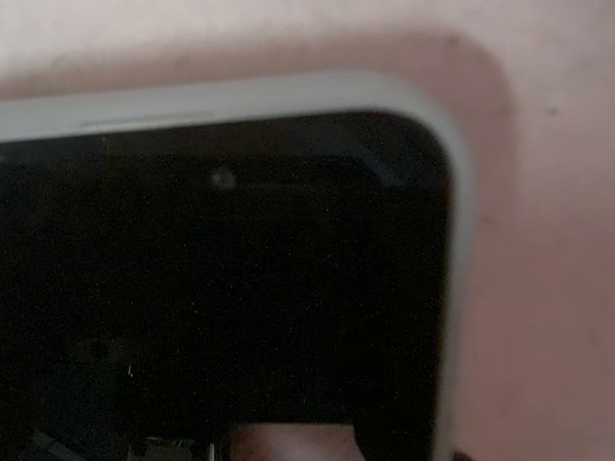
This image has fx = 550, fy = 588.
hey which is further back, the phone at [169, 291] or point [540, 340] point [540, 340]
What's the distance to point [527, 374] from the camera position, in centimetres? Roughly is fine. 10
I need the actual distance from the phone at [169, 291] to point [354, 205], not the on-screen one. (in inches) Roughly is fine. 1
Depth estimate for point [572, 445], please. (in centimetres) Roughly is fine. 11
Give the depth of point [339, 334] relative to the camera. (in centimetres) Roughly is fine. 8
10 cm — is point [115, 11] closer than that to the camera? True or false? true
